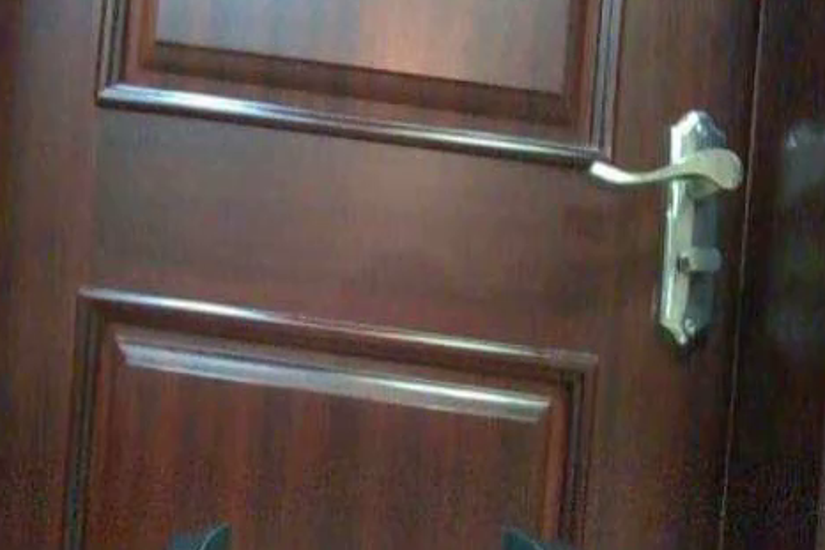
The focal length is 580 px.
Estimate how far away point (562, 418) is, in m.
0.50
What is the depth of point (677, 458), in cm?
49.4
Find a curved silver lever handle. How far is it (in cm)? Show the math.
Pixel: (714, 168)
Edge pixels: (590, 171), (742, 171)
Apparent span = 742 - 590 = 152 px
True span ≈ 11.9 cm
Depth = focal length * true span / apparent span = 580 * 11.9 / 152 = 45.4 cm
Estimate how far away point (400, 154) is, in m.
0.50
